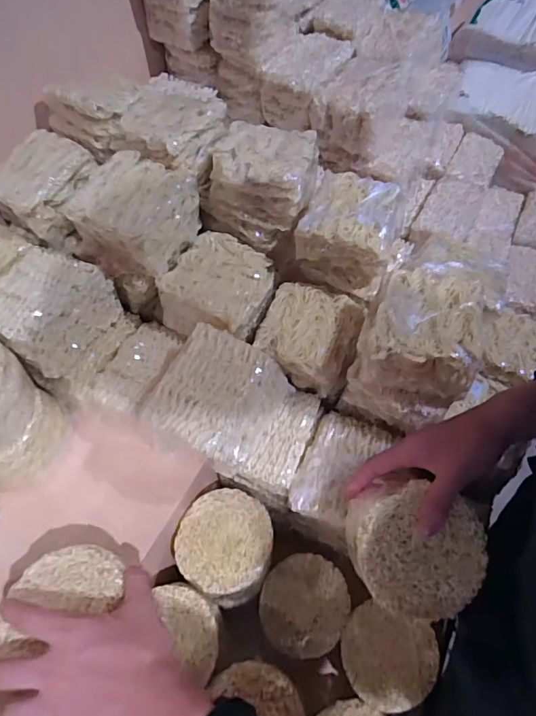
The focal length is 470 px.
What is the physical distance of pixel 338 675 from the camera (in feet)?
2.182

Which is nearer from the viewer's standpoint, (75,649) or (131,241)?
(75,649)

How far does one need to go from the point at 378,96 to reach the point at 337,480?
57.2 cm

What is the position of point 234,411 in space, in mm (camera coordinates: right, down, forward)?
(-33, 54, 508)

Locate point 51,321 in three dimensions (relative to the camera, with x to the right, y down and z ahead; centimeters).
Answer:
(-23.5, -4.2, 54.6)

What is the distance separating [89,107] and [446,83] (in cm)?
64.3

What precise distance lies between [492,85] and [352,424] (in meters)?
0.906

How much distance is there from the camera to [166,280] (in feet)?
1.901

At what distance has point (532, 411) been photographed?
40.9cm

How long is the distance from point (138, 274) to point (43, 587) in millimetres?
342

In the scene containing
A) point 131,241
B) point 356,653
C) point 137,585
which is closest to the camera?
point 137,585

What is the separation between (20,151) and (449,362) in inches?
22.78

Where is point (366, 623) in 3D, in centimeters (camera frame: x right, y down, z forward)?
(13.0, 34.0, 62.7)

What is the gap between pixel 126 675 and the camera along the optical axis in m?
0.394

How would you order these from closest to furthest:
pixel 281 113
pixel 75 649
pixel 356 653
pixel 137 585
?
pixel 75 649
pixel 137 585
pixel 356 653
pixel 281 113

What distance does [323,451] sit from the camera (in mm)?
568

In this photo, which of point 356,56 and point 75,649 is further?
point 356,56

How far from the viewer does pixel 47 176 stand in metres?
0.580

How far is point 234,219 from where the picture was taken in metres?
0.608

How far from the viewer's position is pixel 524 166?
3.200 feet

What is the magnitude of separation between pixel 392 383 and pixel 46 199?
1.517 ft

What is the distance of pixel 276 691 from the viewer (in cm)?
53.1

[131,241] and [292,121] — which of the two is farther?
[292,121]
